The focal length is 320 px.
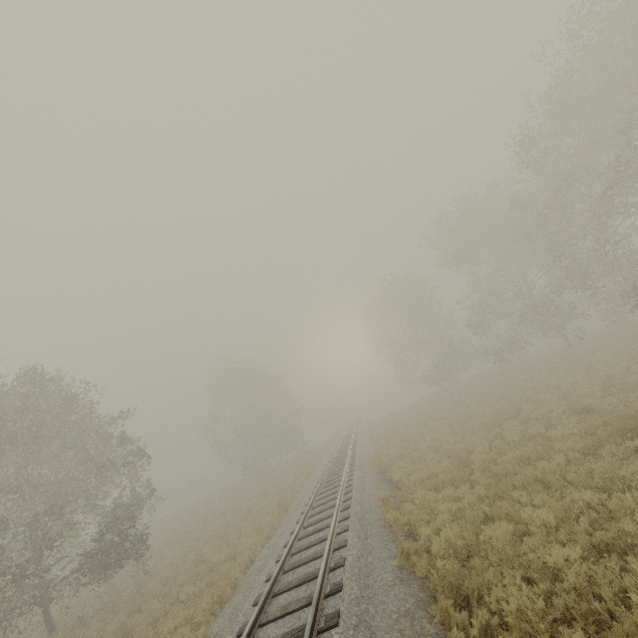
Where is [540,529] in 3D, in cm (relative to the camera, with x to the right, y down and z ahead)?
(456, 433, 656)

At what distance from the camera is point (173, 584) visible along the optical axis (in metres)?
13.1

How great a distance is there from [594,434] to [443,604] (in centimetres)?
813

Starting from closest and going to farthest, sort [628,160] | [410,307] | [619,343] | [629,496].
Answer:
[629,496] → [628,160] → [619,343] → [410,307]

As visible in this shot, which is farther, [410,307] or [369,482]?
[410,307]

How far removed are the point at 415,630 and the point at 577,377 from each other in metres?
17.0

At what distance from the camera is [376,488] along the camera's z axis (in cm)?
1352

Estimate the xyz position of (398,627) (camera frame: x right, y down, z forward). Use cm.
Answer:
(132, 515, 533)

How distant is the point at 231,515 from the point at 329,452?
530 inches

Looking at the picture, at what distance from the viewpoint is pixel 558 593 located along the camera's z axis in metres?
4.95

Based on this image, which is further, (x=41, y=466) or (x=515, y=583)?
(x=41, y=466)

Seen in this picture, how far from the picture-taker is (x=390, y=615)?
18.7ft

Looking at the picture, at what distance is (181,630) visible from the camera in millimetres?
8750

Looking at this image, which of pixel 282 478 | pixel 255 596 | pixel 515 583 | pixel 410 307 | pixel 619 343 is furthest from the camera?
pixel 410 307

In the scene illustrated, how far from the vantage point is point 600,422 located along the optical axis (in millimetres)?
9789

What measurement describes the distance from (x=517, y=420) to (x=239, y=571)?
43.4 ft

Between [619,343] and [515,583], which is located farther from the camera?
[619,343]

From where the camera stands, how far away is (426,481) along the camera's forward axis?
12023mm
